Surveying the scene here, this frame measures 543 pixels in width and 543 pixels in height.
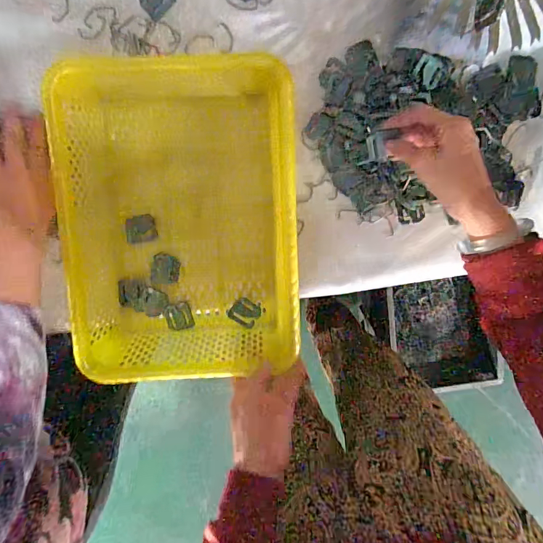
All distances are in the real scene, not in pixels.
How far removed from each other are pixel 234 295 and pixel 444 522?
347mm

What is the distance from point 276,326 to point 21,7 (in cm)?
49.1

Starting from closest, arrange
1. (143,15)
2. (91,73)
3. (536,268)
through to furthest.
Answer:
1. (536,268)
2. (91,73)
3. (143,15)

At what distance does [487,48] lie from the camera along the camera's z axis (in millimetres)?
466

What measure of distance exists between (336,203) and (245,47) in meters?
0.22

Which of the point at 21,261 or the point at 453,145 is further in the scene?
the point at 21,261

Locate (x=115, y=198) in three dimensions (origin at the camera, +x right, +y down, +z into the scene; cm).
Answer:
(-18.8, -9.0, 48.5)

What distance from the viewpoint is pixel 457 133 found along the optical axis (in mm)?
348

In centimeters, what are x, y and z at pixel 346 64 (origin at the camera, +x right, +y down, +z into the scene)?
(9.3, -25.6, 47.2)

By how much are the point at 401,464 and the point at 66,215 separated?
0.52m

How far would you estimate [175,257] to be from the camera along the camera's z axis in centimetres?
53.4

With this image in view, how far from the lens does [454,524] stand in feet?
1.50

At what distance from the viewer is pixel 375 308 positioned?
1.02m

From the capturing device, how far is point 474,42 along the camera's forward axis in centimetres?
46.1

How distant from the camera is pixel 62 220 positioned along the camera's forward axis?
1.439 feet

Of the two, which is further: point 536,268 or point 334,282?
point 334,282

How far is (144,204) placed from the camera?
0.51 m

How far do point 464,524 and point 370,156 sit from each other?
1.381 feet

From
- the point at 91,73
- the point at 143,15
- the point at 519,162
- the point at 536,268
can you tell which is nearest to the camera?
the point at 536,268

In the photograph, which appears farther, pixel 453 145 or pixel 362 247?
pixel 362 247

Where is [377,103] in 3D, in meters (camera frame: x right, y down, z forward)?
(0.131, -0.208, 0.476)

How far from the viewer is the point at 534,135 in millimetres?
497

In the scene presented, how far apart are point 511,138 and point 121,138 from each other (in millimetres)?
487
